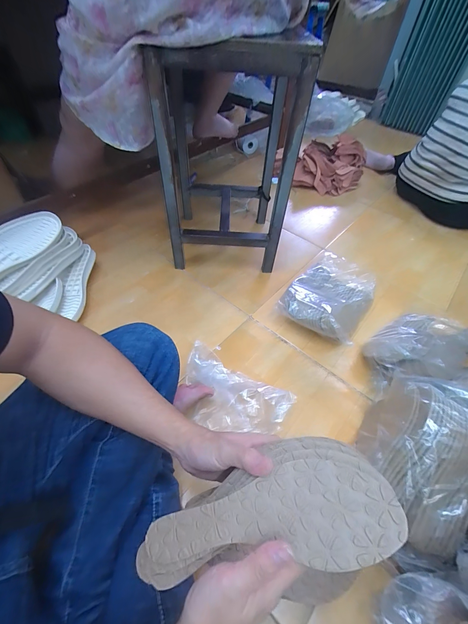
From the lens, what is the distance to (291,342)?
68.0 cm

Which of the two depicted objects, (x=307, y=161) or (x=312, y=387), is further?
(x=307, y=161)

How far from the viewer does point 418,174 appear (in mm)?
1042

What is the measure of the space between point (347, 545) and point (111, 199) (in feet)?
3.762

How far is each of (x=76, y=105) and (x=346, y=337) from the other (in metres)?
0.802

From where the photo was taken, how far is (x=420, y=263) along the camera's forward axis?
0.897 metres

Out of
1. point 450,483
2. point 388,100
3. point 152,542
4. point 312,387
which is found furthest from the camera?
point 388,100

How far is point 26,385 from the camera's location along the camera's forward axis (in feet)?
1.192

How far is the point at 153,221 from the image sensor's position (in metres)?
1.015

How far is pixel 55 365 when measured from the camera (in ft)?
0.983

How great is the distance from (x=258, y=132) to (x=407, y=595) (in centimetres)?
151.9

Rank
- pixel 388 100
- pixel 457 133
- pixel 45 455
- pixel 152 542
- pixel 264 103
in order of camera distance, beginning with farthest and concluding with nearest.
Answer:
1. pixel 388 100
2. pixel 264 103
3. pixel 457 133
4. pixel 45 455
5. pixel 152 542

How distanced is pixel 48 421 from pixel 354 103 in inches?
98.16

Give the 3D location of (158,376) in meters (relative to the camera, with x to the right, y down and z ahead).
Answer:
(-0.107, 0.091, 0.388)

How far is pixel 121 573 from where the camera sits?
1.083 ft

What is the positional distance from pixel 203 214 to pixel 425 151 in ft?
2.825

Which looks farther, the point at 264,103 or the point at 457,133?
the point at 264,103

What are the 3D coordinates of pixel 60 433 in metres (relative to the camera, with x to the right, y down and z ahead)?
(-0.219, 0.153, 0.344)

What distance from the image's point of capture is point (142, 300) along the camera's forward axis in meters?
0.742

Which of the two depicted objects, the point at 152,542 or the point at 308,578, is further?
the point at 308,578

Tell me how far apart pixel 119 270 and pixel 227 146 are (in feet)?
2.958

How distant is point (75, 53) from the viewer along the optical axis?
1.626 ft

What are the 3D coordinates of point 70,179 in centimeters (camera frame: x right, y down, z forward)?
(-48.9, -39.4, 81.4)
